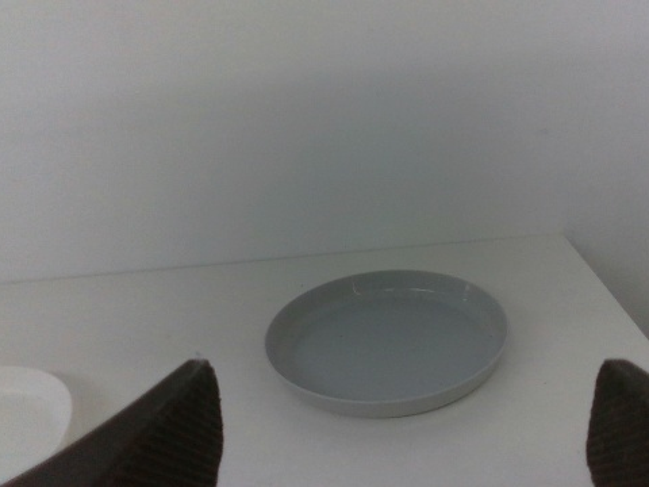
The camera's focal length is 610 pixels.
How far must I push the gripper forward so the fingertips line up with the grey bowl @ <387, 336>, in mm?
Around 336 millimeters.
